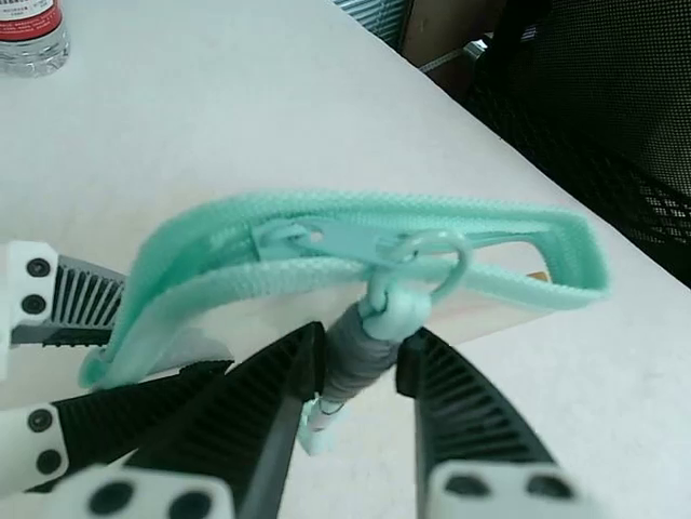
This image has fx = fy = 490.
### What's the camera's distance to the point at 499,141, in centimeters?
47 centimeters.

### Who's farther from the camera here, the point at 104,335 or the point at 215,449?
The point at 104,335.

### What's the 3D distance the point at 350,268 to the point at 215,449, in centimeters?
4 centimeters.

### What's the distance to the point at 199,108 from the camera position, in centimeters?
40 centimeters.

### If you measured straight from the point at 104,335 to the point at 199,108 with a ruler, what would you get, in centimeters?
29 centimeters.

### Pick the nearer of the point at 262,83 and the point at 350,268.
The point at 350,268.

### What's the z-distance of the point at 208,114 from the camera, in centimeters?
40 centimeters.

